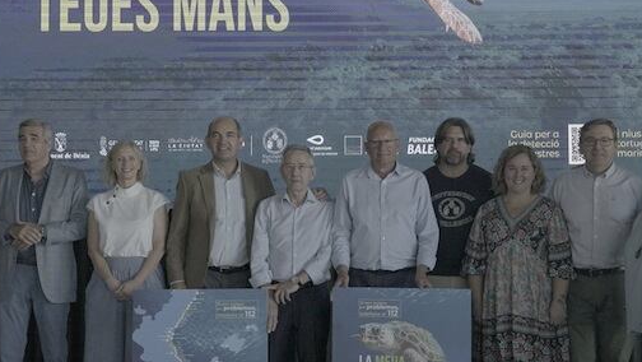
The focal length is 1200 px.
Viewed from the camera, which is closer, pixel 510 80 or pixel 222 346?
pixel 222 346

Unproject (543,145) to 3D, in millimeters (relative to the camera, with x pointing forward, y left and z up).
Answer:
(6482, -1193, 189)

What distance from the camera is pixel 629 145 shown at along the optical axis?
647cm

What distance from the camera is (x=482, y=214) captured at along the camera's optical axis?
18.1 feet

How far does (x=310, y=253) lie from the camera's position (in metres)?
5.52

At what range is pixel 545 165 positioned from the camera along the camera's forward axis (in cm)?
647

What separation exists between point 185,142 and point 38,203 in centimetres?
92

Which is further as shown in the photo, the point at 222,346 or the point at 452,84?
the point at 452,84

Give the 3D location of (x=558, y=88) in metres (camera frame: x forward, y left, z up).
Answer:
(6.51, -1.28, 0.50)

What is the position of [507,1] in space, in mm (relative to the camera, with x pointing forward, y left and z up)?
(6543, -1013, 973)

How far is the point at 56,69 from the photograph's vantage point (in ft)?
21.4

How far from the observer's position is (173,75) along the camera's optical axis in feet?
21.4

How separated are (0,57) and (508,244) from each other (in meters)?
2.98

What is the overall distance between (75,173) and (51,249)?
0.39 m

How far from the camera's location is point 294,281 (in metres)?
5.49

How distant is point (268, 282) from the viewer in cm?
553

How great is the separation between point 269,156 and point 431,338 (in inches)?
64.3

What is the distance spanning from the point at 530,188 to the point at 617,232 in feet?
1.41

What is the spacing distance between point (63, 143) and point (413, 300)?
2.27 m

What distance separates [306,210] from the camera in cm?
553

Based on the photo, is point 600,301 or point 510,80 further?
point 510,80
